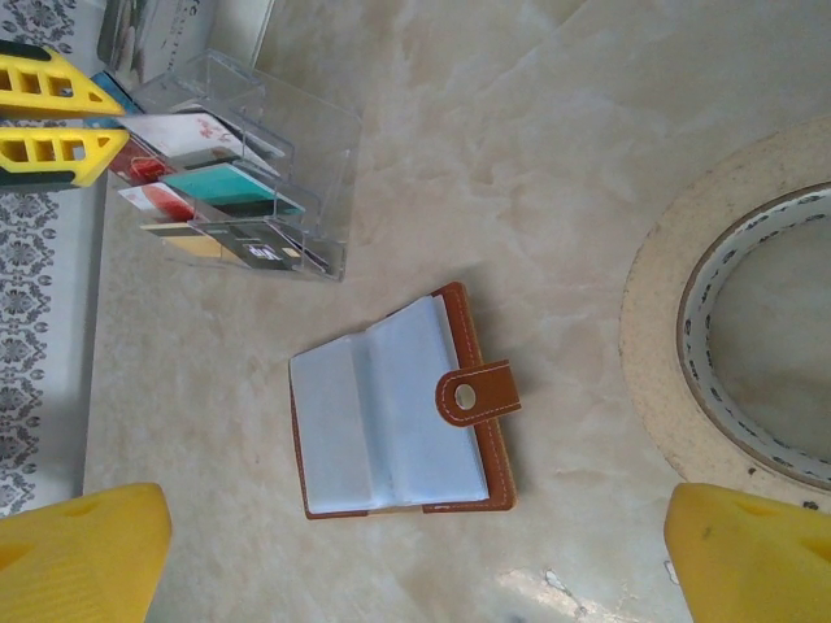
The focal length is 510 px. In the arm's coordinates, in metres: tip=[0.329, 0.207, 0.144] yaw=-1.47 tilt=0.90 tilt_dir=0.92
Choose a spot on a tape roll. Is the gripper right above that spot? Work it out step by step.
Tape roll: pixel (778, 325)
Going straight down, the gripper lands at: (658, 439)
Gap right in the image ≈ 0.040 m
Gap up in the image ≈ 0.041 m
Image right, in the arm's axes = (cos(yaw), sin(yaw)) = (cos(-1.47), sin(-1.47)) = (0.101, -0.995)
Image up, in the arm's axes = (-sin(yaw), cos(yaw)) = (0.995, 0.101)
Move = gap right × image right + gap up × image up = 0.040 × (0.101, -0.995) + 0.041 × (0.995, 0.101) = (0.045, -0.036) m
Goal = tip + move = (0.329, 0.207) + (0.045, -0.036) = (0.374, 0.171) m
Distance to move = √(0.045² + (-0.036)²) = 0.058 m
Lined up (within 0.02 m)? 0.058 ≥ 0.02, so no
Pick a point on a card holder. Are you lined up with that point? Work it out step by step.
Card holder: pixel (396, 415)
Going straight down, the gripper lands at: (658, 439)
Gap right in the image ≈ -0.124 m
Gap up in the image ≈ 0.004 m
Image right, in the arm's axes = (cos(yaw), sin(yaw)) = (cos(-1.47), sin(-1.47)) = (0.101, -0.995)
Image up, in the arm's axes = (-sin(yaw), cos(yaw)) = (0.995, 0.101)
Move = gap right × image right + gap up × image up = -0.124 × (0.101, -0.995) + 0.004 × (0.995, 0.101) = (-0.009, 0.124) m
Goal = tip + move = (0.329, 0.207) + (-0.009, 0.124) = (0.320, 0.331) m
Distance to move = √((-0.009)² + 0.124²) = 0.124 m
Lined up (within 0.02 m)? 0.124 ≥ 0.02, so no
